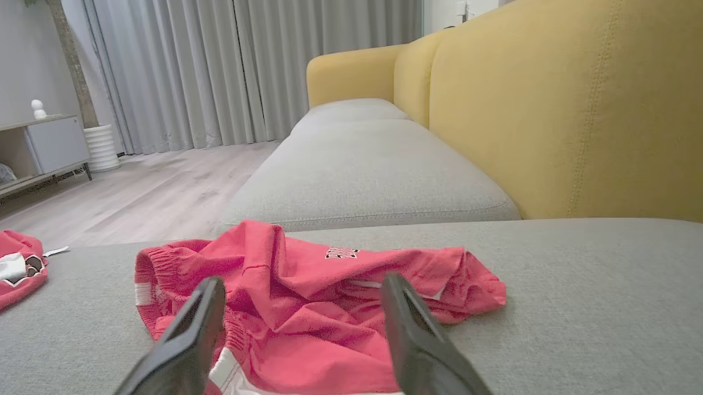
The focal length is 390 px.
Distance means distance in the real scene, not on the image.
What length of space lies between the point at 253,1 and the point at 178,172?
67.84 inches

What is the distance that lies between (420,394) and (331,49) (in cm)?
385.4

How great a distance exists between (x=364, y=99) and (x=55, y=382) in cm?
257.3

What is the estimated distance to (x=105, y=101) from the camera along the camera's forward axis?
11.906 ft

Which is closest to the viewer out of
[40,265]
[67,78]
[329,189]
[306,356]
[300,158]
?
[306,356]

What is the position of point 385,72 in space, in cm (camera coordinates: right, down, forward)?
(21.7, -83.4, 283.9)

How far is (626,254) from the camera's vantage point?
1.306 ft

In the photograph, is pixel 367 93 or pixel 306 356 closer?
pixel 306 356

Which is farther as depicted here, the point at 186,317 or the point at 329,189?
the point at 329,189

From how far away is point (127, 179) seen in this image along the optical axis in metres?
2.702

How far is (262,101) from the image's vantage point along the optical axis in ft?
12.392

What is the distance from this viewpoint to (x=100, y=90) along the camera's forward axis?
141.58 inches

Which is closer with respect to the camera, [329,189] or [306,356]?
[306,356]

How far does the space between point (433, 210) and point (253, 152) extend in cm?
283.6

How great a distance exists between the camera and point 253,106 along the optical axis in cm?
379.1

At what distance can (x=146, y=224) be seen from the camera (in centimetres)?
173.9

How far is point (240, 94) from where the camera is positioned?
3.752 metres

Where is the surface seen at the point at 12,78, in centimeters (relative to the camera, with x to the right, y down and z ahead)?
(-238.9, -86.8, 253.5)

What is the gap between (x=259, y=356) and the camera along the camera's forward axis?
23.9 cm

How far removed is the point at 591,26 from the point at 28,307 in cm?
77.8

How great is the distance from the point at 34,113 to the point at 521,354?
11.211ft

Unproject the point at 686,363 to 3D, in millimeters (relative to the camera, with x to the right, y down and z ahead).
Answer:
(211, 105, 252)

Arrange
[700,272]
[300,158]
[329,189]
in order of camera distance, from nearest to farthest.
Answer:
[700,272] → [329,189] → [300,158]
